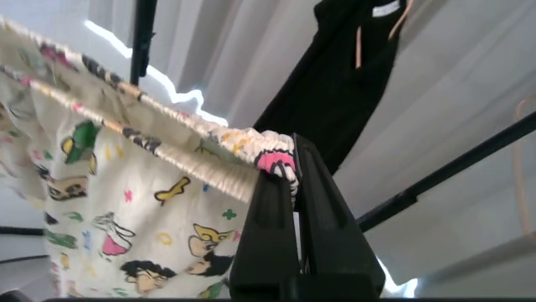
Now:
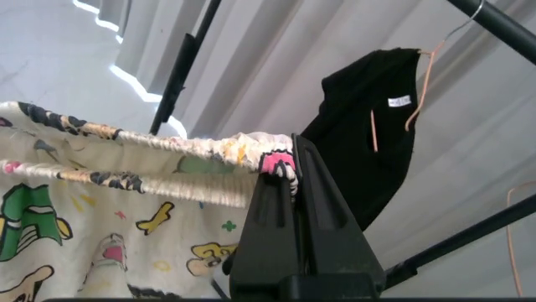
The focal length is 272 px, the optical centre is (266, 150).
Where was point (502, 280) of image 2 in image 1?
[504, 194]
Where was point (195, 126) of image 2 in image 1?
[181, 78]
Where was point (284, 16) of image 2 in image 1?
out of view
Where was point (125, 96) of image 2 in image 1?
[103, 55]
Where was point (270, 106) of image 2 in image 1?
[257, 43]
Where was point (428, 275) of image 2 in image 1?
[429, 201]
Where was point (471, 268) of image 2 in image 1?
[475, 186]
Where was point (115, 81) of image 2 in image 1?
[89, 40]
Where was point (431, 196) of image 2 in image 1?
[434, 120]
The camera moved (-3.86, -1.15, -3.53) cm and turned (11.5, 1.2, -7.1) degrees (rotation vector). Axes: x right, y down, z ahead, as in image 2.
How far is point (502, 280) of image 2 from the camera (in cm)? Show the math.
Match in image 1: (504, 194)
Lens distortion: small
Corrected for the turn = (504, 194) rotated by (-11.5, -1.2, 7.1) degrees = (498, 282)
Parallax in x = 498 − 502 = -4 px, too small to triangulate
Depth ≈ 84.9 cm
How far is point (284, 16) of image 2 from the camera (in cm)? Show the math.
Match in image 1: out of view, so can't triangulate
Depth ≈ 100.4 cm
